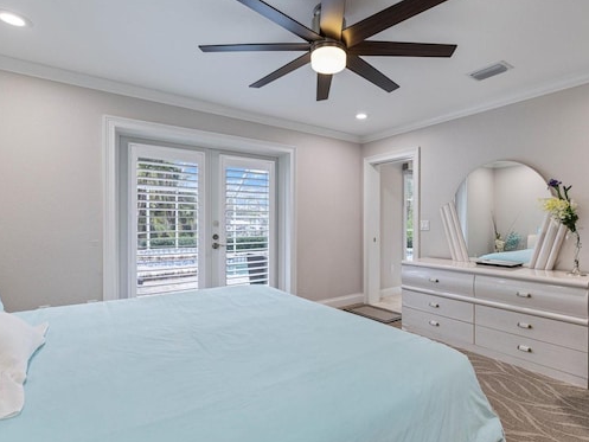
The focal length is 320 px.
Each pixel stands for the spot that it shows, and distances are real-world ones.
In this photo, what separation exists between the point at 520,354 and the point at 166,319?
2.83 meters

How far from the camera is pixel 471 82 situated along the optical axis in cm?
290

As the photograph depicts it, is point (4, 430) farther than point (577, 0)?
No

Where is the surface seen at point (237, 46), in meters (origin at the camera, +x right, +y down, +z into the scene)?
(-0.33, -1.03, 1.96)

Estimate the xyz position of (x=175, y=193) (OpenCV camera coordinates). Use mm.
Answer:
(-1306, -300, 3697)

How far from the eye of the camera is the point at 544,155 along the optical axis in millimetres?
2948

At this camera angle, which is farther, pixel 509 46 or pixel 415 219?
pixel 415 219

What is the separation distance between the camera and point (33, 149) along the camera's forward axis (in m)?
2.87

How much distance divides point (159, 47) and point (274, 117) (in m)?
1.73

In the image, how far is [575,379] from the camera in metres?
2.29

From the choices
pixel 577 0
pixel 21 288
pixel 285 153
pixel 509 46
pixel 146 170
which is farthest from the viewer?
pixel 285 153

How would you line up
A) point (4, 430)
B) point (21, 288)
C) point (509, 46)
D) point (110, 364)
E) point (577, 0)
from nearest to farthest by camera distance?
point (4, 430) < point (110, 364) < point (577, 0) < point (509, 46) < point (21, 288)

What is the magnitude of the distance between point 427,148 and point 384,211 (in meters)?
1.43

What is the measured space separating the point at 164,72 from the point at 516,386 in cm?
387

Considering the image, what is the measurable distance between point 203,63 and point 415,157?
2.74 meters

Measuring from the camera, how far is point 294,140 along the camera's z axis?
430 centimetres

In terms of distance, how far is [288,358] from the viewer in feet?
4.28

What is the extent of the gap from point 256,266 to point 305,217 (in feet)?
3.00

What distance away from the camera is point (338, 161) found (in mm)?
4690

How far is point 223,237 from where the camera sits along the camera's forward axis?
404 centimetres

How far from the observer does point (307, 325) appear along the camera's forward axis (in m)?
1.72

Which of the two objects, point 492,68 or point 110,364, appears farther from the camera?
point 492,68

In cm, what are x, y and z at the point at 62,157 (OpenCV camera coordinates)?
(-202, -56, 297)
